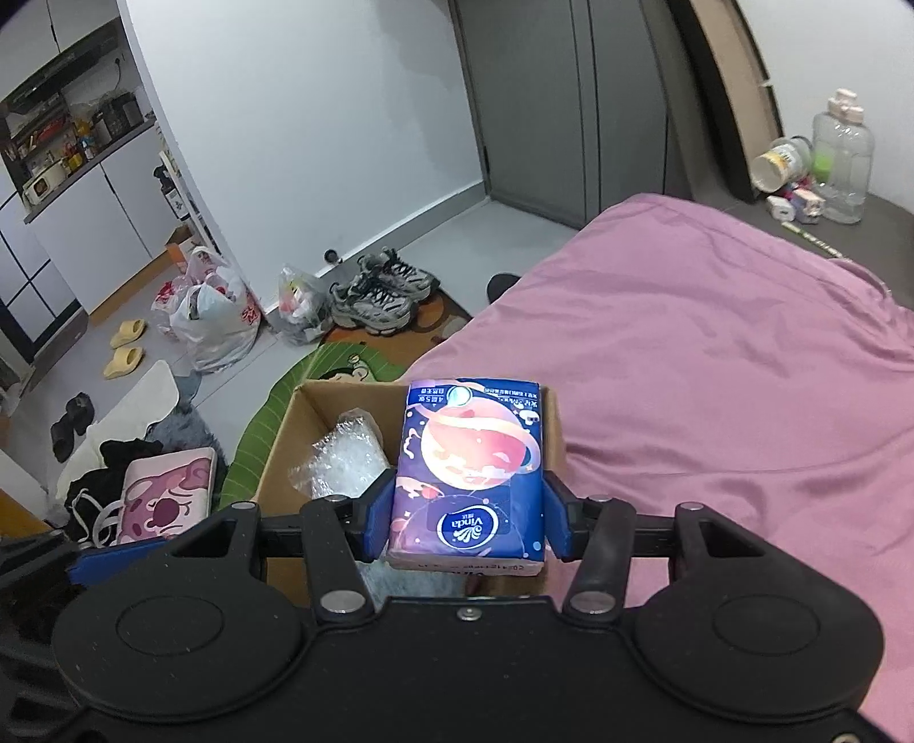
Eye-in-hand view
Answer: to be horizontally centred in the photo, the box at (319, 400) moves right.
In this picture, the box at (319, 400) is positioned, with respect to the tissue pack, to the left.
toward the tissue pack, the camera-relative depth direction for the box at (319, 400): closer
